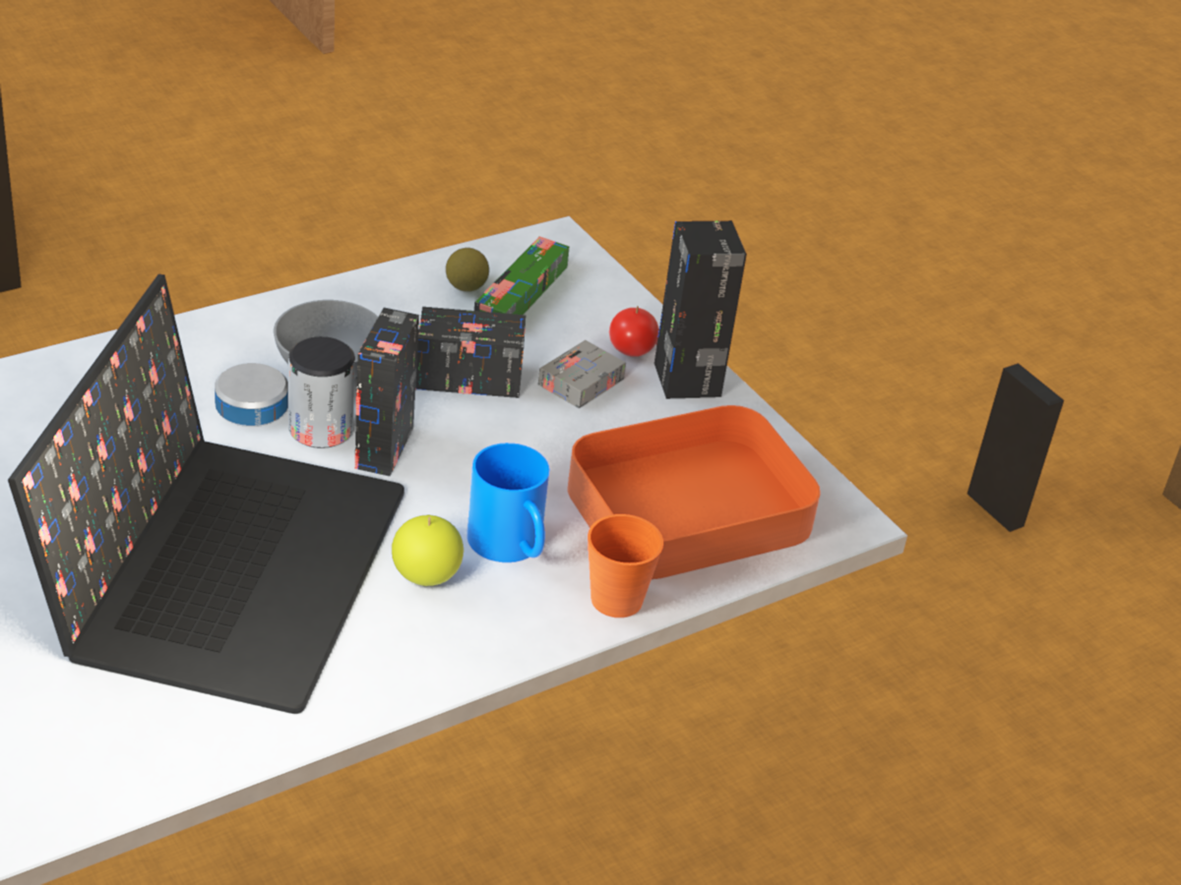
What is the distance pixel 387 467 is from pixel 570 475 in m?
0.206

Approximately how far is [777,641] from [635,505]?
1210mm

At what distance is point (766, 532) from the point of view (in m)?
2.099

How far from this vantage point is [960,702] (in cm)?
323.2

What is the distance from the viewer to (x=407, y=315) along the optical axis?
212.6cm

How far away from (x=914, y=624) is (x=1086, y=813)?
1.533ft

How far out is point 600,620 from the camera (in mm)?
2011

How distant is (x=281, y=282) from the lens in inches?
157.50

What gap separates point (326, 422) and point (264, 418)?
0.280 ft

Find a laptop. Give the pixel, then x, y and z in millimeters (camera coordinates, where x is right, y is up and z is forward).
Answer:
[189,532], at (-427, -96, 2037)

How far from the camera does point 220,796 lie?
5.839ft

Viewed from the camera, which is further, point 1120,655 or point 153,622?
point 1120,655

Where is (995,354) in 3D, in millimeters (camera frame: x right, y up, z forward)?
(858, 187, 4053)

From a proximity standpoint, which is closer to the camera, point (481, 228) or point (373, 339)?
point (373, 339)

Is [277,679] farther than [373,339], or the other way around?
[373,339]

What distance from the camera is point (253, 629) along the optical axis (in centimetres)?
193.3

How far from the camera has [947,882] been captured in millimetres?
2926

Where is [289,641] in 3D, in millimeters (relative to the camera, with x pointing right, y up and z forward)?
(-303, -201, 1926)
